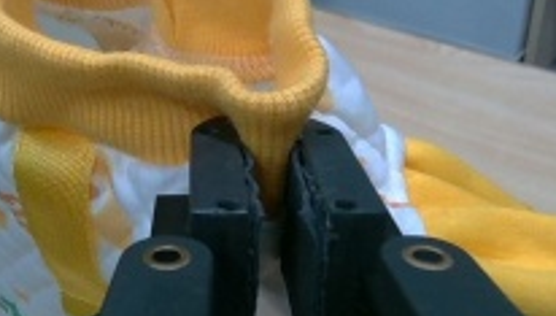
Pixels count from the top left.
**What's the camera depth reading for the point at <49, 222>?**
105 millimeters

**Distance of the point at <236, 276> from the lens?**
79 millimeters

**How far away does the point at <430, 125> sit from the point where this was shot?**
456 millimeters

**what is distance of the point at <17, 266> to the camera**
122 millimeters

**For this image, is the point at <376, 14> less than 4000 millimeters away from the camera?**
Yep

